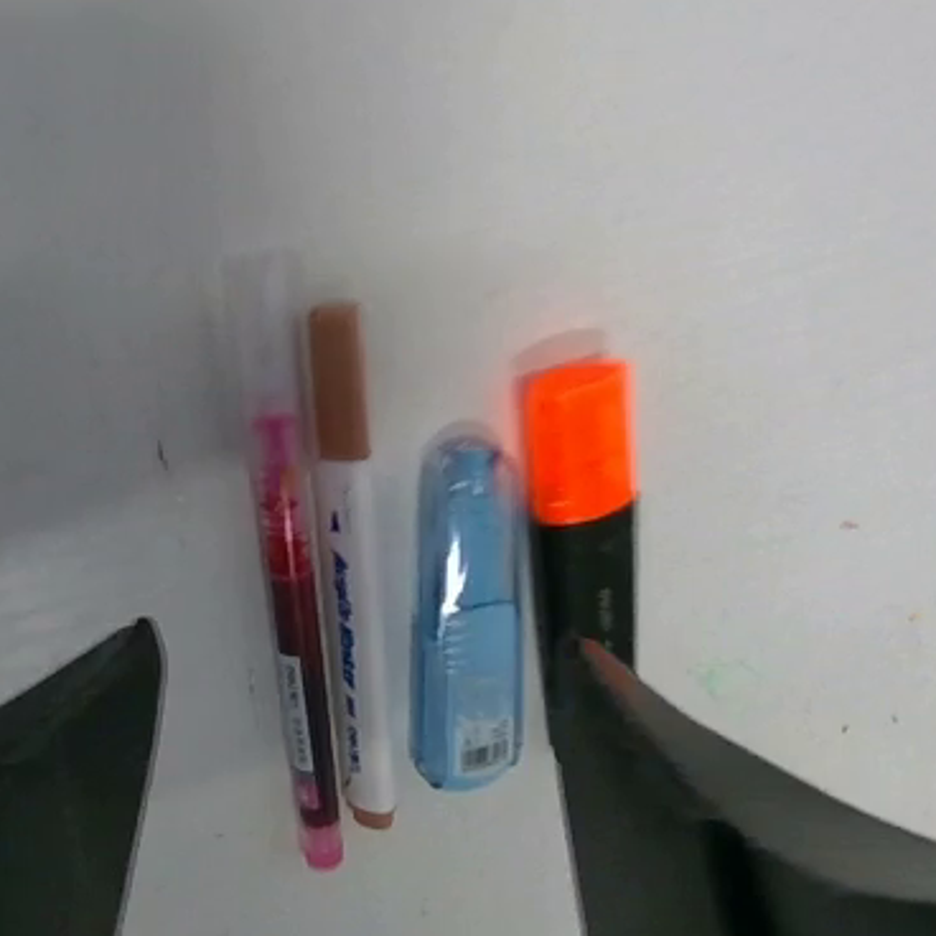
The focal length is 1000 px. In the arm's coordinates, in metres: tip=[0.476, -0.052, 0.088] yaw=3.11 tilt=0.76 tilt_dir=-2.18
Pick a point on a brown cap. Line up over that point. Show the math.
Brown cap: at (339, 385)
Spot straight below the gripper: (224, 546)
Error right in the picture: about 0.022 m
Error up in the picture: about 0.034 m
Picture right, in the arm's axes = (cos(yaw), sin(yaw)) = (cos(3.11), sin(3.11)) = (-1.000, 0.032)
Picture up, in the arm's axes = (-sin(yaw), cos(yaw)) = (-0.032, -1.000)
Move = error right * picture right + error up * picture up = 0.022 * (-1.000, 0.032) + 0.034 * (-0.032, -1.000) = (-0.023, -0.033) m
New position = tip + move = (0.476, -0.052) + (-0.023, -0.033) = (0.453, -0.085) m
Distance to move = sqrt((-0.023)^2 + (-0.033)^2) = 0.040 m
Already lined up (within 0.02 m)? 0.040 >= 0.02, so no
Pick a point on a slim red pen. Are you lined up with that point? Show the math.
Slim red pen: at (288, 660)
Spot straight below the gripper: (224, 546)
Error right in the picture: about 0.012 m
Error up in the picture: about -0.026 m
Picture right, in the arm's axes = (cos(yaw), sin(yaw)) = (cos(3.11), sin(3.11)) = (-1.000, 0.032)
Picture up, in the arm's axes = (-sin(yaw), cos(yaw)) = (-0.032, -1.000)
Move = error right * picture right + error up * picture up = 0.012 * (-1.000, 0.032) + (-0.026) * (-0.032, -1.000) = (-0.011, 0.026) m
New position = tip + move = (0.476, -0.052) + (-0.011, 0.026) = (0.465, -0.026) m
Distance to move = sqrt((-0.011)^2 + 0.026^2) = 0.028 m
Lined up (within 0.02 m)? 0.028 >= 0.02, so no
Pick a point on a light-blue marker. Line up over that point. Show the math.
Light-blue marker: at (469, 614)
Spot straight below the gripper: (224, 546)
Error right in the picture: about 0.054 m
Error up in the picture: about -0.019 m
Picture right, in the arm's axes = (cos(yaw), sin(yaw)) = (cos(3.11), sin(3.11)) = (-1.000, 0.032)
Picture up, in the arm's axes = (-sin(yaw), cos(yaw)) = (-0.032, -1.000)
Move = error right * picture right + error up * picture up = 0.054 * (-1.000, 0.032) + (-0.019) * (-0.032, -1.000) = (-0.053, 0.021) m
New position = tip + move = (0.476, -0.052) + (-0.053, 0.021) = (0.423, -0.031) m
Distance to move = sqrt((-0.053)^2 + 0.021^2) = 0.057 m
Already lined up (within 0.02 m)? 0.057 >= 0.02, so no
